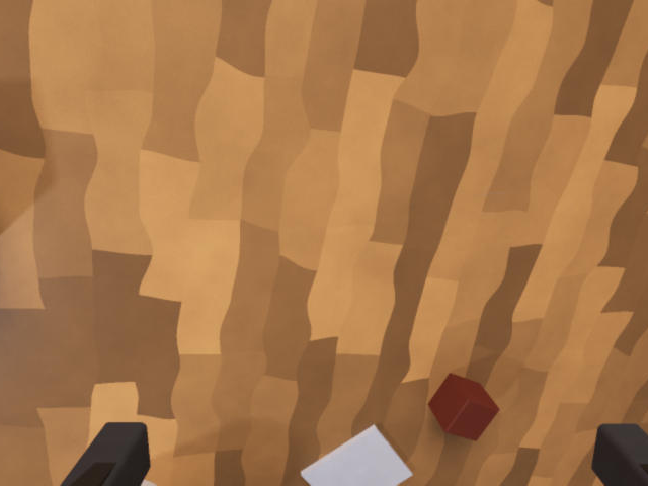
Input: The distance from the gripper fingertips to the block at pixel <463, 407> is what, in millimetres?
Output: 243
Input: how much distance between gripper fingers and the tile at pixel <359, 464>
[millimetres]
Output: 282
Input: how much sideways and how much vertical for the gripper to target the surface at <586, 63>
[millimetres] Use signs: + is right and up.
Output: (138, 102)
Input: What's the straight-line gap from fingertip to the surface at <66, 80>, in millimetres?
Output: 211
